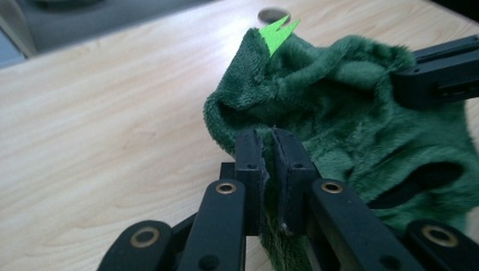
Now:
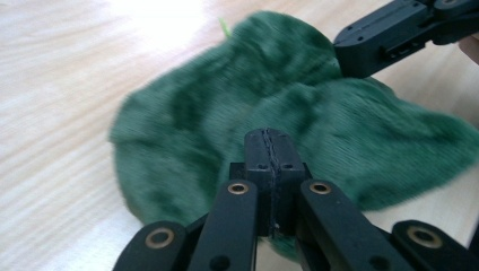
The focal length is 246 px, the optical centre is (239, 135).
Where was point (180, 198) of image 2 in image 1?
out of view
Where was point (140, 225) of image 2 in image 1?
out of view
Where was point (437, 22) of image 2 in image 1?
moved
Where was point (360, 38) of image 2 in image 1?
moved
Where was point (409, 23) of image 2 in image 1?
moved
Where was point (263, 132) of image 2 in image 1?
moved
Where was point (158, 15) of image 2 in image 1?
hidden
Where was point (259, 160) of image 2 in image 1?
on the gripper
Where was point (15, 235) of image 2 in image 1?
out of view
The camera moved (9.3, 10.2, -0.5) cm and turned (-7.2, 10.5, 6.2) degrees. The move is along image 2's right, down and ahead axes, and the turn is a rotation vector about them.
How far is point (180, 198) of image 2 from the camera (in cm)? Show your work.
In image 1: out of view, so can't triangulate
Depth by eye: about 11.9 cm
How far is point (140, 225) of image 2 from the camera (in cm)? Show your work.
In image 1: out of view, so can't triangulate
Depth by eye: about 15.6 cm
